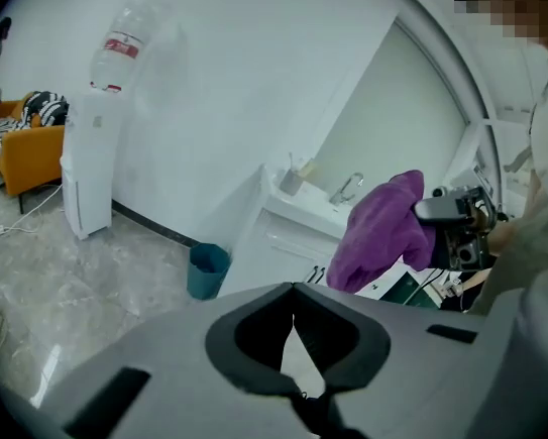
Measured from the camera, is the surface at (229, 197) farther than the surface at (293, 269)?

Yes.

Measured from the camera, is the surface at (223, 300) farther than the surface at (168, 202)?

No.

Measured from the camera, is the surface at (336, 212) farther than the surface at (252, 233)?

Yes.

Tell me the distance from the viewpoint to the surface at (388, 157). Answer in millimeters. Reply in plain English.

It's roughly 1013mm from the lens.

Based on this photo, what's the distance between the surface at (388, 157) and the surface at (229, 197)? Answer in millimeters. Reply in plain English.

They're about 1293mm apart.

